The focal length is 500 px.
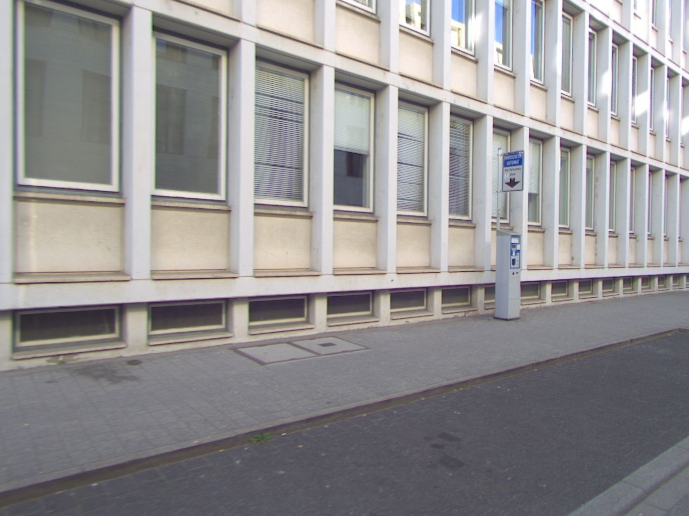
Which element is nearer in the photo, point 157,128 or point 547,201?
point 157,128

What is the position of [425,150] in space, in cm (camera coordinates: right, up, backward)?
(149, 190, -899)

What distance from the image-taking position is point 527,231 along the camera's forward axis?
34.4ft

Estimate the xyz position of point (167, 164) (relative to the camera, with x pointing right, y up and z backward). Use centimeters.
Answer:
(-221, 114, -637)

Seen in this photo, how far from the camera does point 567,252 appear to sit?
12.0 m

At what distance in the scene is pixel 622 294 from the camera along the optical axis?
44.6 feet

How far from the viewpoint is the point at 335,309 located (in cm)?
783

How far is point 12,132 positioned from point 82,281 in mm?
1592

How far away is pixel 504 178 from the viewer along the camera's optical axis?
9.42 meters

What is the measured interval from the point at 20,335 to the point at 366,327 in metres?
4.55

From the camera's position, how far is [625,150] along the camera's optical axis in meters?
13.3

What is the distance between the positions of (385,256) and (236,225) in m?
2.65

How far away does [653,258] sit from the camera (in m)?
15.2

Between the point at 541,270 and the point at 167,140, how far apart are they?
8208 mm

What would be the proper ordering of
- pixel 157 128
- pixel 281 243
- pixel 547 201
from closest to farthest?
pixel 157 128, pixel 281 243, pixel 547 201

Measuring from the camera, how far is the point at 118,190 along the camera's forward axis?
19.6 ft

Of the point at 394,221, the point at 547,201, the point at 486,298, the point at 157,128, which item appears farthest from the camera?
the point at 547,201

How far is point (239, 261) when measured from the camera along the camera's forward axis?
660 cm

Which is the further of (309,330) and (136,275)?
(309,330)

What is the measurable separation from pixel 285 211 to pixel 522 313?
5471 millimetres

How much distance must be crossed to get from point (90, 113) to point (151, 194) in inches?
42.1

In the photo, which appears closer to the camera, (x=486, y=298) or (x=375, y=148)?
(x=375, y=148)

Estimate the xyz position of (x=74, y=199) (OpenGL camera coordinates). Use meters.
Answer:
(-2.98, 0.63, -5.68)
